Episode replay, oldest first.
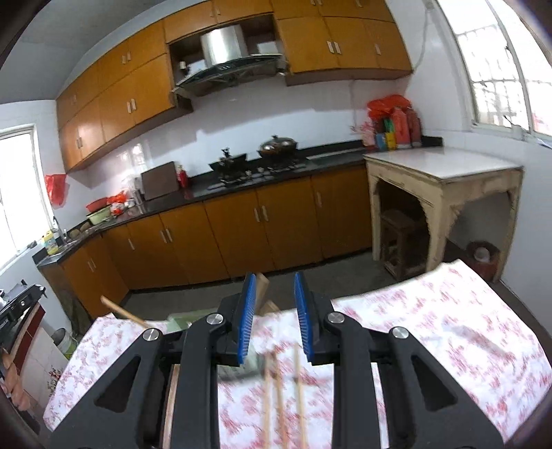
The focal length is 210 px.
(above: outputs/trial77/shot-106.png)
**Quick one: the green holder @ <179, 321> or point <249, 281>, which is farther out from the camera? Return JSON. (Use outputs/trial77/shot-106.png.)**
{"result": "green holder @ <179, 321>"}

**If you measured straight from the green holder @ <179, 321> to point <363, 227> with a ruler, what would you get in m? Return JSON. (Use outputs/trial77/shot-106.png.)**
{"result_m": 1.5}

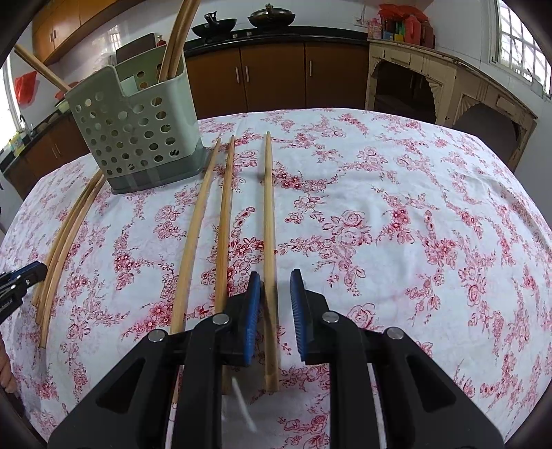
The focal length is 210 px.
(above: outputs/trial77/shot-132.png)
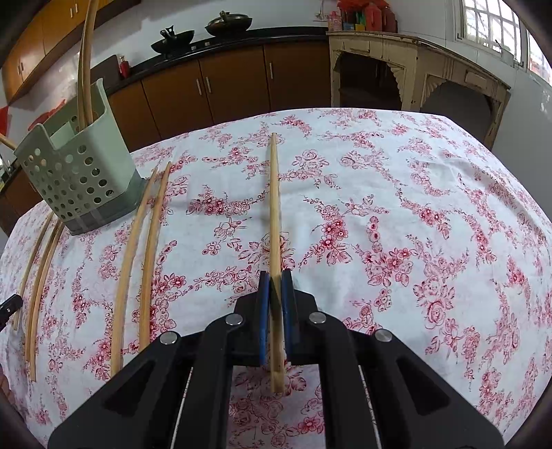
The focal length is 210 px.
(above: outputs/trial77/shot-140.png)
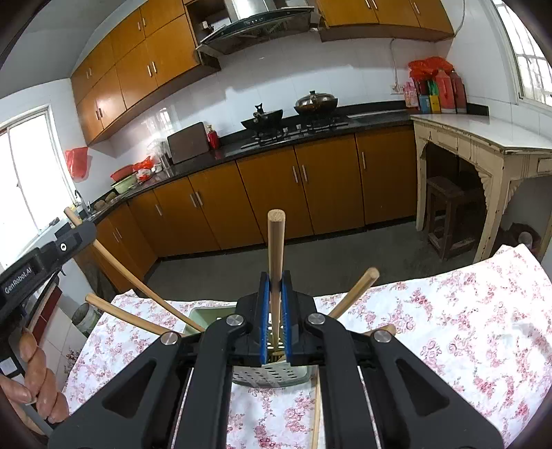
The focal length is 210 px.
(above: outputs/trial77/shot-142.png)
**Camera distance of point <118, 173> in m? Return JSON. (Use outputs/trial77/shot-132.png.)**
{"result_m": 0.2}

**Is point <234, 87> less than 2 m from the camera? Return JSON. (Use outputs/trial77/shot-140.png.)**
{"result": true}

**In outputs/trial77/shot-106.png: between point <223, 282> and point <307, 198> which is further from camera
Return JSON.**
{"result": "point <223, 282>"}

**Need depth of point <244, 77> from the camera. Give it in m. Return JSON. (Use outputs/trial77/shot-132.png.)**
{"result_m": 1.1}

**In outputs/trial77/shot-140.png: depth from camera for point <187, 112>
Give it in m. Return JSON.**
{"result_m": 1.1}

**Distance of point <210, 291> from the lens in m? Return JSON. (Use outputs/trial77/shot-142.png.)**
{"result_m": 1.4}

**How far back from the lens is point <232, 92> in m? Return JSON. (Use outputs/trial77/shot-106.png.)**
{"result_m": 1.6}

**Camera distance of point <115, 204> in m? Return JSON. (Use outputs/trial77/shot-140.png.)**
{"result_m": 0.2}

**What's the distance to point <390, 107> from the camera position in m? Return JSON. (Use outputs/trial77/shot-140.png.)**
{"result_m": 0.9}

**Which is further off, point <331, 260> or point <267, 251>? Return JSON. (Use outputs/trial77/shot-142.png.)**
{"result": "point <267, 251>"}

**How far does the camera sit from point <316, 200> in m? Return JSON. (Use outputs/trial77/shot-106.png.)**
{"result_m": 1.4}

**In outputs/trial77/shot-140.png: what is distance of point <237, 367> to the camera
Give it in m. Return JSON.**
{"result_m": 0.1}

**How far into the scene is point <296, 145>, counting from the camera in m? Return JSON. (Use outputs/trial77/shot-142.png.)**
{"result_m": 1.2}

